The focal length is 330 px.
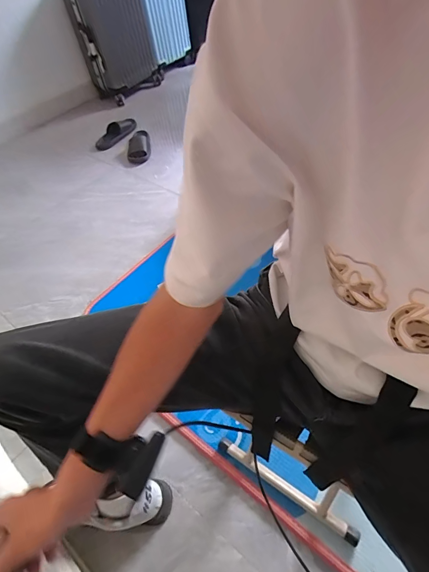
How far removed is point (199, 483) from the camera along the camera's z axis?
75.5 centimetres

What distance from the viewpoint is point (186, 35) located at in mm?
2360

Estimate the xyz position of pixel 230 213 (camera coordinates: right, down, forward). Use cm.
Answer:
(1.1, -5.0, 22.8)

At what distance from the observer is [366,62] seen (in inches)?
6.18

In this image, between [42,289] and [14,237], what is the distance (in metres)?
0.332

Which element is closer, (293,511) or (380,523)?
(380,523)

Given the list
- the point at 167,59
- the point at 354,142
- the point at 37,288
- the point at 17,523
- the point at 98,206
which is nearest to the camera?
the point at 354,142

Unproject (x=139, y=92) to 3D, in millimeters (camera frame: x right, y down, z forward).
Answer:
(-466, -1208, 2061)

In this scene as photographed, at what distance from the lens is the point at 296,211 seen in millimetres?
234

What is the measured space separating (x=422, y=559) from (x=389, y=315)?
10.04 inches

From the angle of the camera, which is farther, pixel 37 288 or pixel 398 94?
pixel 37 288

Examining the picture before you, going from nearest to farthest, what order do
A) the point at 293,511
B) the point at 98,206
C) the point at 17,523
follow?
the point at 17,523 → the point at 293,511 → the point at 98,206

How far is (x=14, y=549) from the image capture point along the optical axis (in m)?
0.332

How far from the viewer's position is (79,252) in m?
1.239

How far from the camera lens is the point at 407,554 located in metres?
0.331

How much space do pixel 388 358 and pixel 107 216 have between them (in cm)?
127.1

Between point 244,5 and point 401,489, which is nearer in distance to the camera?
point 244,5

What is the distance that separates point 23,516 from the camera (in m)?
0.349

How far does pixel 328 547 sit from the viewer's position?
0.651 meters

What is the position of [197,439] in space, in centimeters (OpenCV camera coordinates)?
(-4.2, 37.0, 79.9)

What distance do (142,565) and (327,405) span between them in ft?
1.973

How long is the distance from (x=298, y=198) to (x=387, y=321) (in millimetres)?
127

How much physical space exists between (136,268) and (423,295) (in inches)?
41.16
